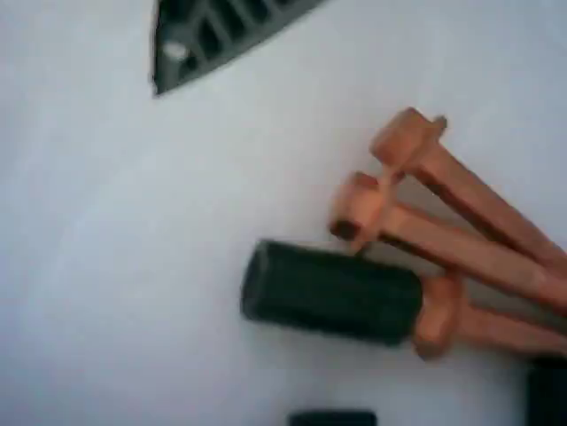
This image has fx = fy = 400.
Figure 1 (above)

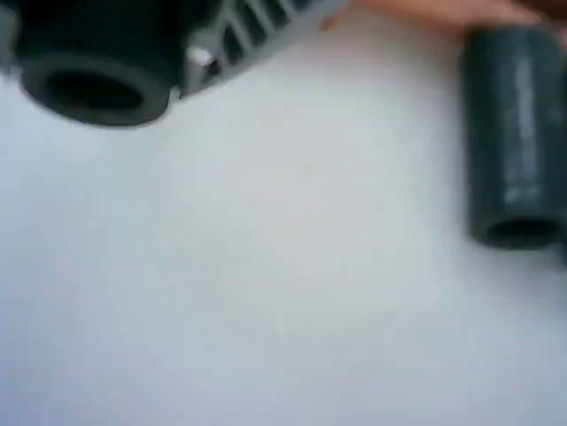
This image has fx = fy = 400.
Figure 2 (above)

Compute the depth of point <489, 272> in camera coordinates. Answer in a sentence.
It's about 16.2 centimetres away.
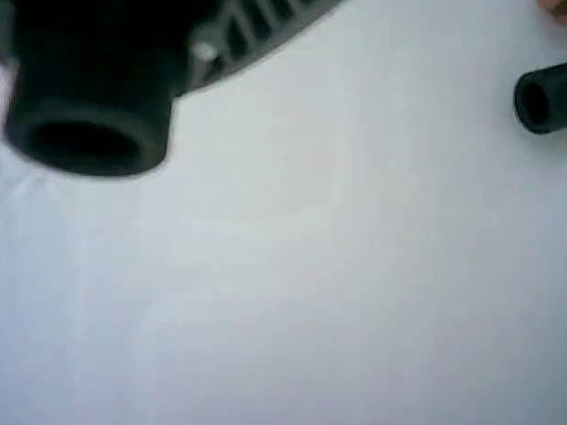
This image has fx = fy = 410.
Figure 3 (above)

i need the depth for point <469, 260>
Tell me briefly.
Somewhere near 24.3 centimetres.
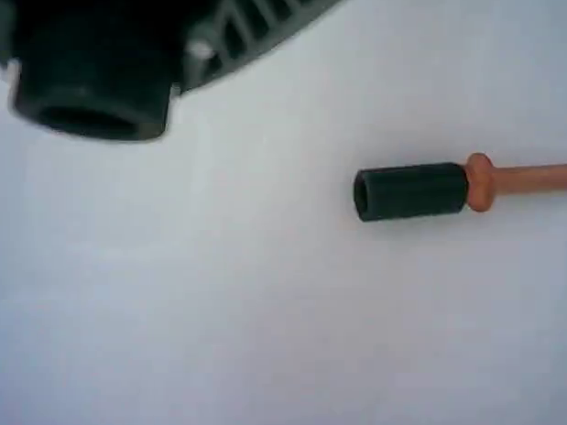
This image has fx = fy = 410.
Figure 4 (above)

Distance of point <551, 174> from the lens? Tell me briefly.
Depth: 28.3 centimetres.
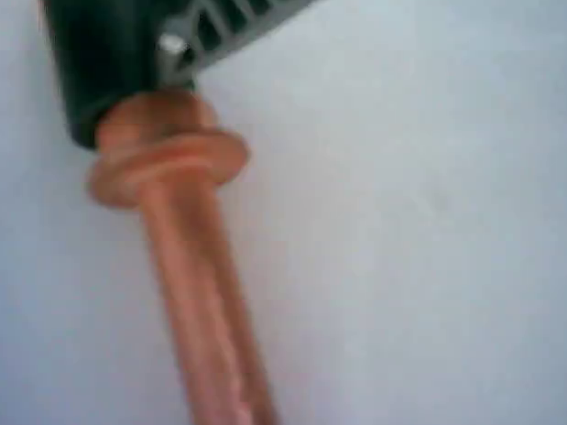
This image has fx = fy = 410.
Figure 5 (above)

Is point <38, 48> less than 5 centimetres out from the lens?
no
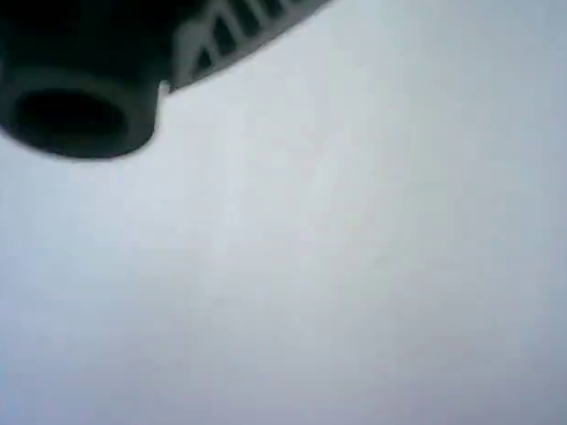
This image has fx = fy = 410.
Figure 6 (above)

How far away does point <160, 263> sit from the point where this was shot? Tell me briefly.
About 21.3 centimetres.
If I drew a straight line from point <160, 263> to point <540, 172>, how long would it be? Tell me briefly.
Around 19.5 centimetres.
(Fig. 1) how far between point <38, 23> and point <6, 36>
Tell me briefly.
~1.7 centimetres
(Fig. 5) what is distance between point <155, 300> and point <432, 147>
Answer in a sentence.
The distance is about 12.2 centimetres.
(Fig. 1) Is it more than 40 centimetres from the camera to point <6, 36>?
no
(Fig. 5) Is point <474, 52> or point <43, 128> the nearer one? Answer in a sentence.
I'd say point <43, 128>.
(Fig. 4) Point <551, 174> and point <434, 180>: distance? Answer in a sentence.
It comes to 8.9 centimetres.
